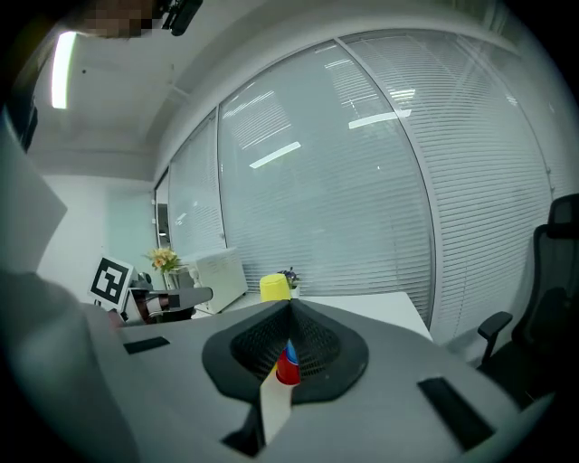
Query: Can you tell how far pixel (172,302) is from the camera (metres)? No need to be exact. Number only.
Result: 0.15
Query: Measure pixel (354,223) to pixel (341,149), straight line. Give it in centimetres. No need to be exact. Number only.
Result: 32
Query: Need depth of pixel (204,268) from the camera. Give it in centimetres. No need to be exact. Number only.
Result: 49
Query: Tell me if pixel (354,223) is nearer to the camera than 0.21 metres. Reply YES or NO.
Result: NO
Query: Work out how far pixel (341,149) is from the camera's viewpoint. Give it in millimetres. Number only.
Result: 517
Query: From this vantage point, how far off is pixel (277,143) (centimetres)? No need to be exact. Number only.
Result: 65
